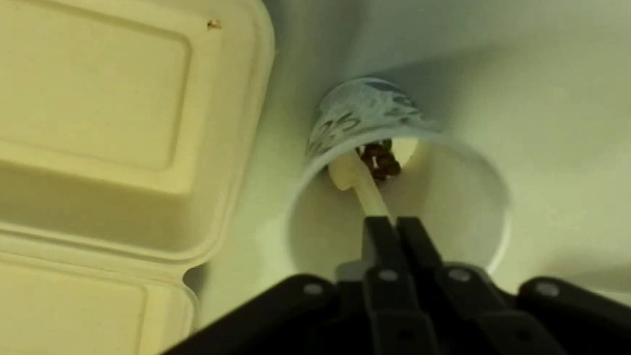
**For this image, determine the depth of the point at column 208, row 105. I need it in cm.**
Roughly 28.5 cm.

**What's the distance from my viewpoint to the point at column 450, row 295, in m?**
That's 0.120 m.

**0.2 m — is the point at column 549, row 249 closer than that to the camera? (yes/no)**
no

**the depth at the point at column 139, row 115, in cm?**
Roughly 28.9 cm from the viewpoint.

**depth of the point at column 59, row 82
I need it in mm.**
278 mm.

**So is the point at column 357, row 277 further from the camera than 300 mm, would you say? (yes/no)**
no

